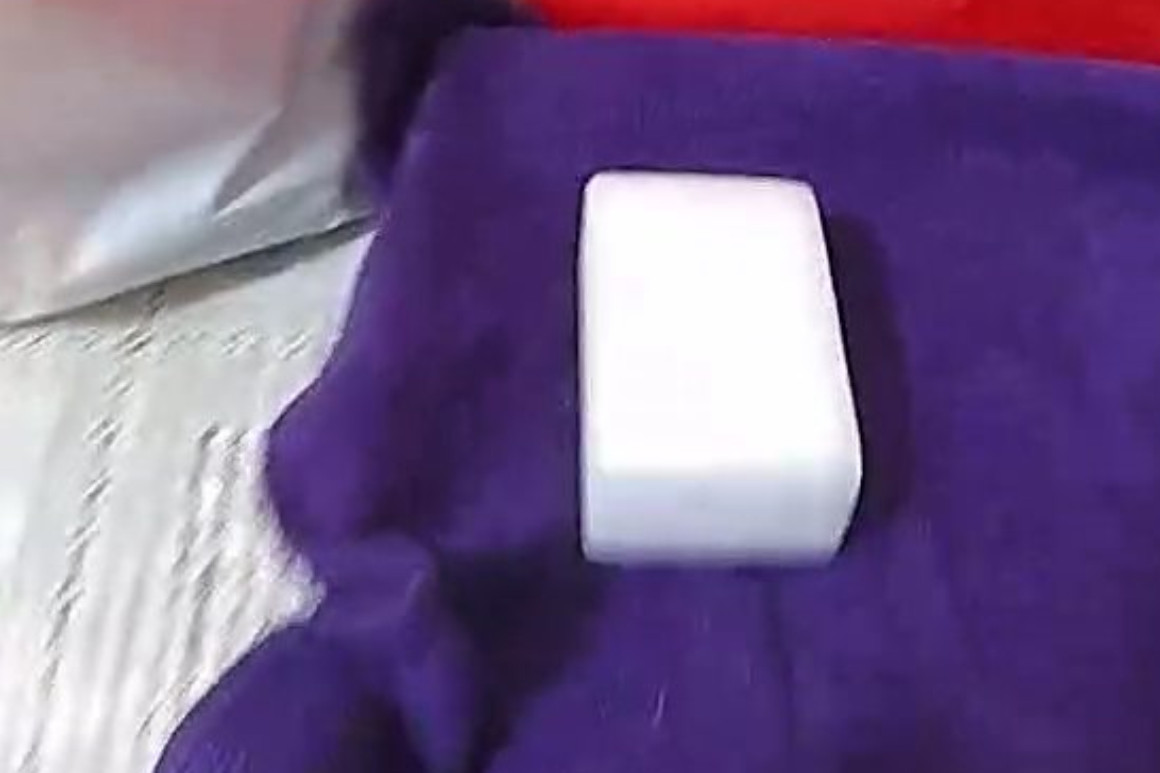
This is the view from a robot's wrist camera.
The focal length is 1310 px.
Someone wants to drag the white rectangular sponge block at <712, 364> to the fluffy purple cloth at <1059, 508>. Do they drag it right or left in the picture?
Answer:
right
Is the white rectangular sponge block at <712, 364> too wide relative to a 10 cm gripper opening?
Answer:
no
For moving the fluffy purple cloth at <1059, 508> to the white rectangular sponge block at <712, 364>, state the direction in the image: up or down.
Answer:
up
